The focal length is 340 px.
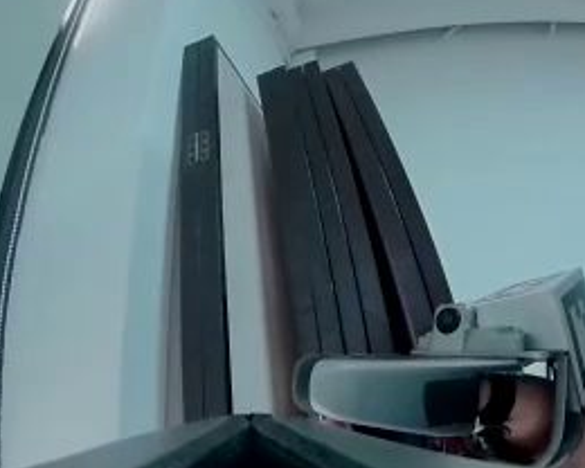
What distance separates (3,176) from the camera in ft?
1.421

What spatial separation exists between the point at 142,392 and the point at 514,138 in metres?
1.712

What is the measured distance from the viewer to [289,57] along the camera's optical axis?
5.458ft

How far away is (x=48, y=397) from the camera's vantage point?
1.124ft

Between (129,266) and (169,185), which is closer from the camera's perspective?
(129,266)

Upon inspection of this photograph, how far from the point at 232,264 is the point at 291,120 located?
294 millimetres

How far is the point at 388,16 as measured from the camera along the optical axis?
1580 mm

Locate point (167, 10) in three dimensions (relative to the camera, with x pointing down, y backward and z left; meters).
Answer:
(-0.408, -0.524, 0.211)

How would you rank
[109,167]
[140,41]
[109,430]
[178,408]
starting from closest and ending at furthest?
1. [109,430]
2. [178,408]
3. [109,167]
4. [140,41]

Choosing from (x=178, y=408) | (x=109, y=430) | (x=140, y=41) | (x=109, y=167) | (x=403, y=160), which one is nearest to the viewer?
(x=109, y=430)

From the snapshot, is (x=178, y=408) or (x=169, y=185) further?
(x=169, y=185)

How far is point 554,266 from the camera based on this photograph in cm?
123.9

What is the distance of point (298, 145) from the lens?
1.852 ft

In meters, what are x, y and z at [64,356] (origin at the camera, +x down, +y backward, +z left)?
(0.157, -0.355, 0.288)

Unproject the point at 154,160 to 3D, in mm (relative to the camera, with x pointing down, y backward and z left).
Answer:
(-105, -445, 191)

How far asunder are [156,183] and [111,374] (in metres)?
0.259

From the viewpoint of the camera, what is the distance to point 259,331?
456 millimetres

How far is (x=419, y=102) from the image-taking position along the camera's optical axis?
5.137ft

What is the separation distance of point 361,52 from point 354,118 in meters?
1.417

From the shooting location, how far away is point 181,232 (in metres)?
0.440

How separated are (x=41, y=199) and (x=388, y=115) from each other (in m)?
1.501

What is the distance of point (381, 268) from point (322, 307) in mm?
100

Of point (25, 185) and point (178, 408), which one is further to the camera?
point (25, 185)
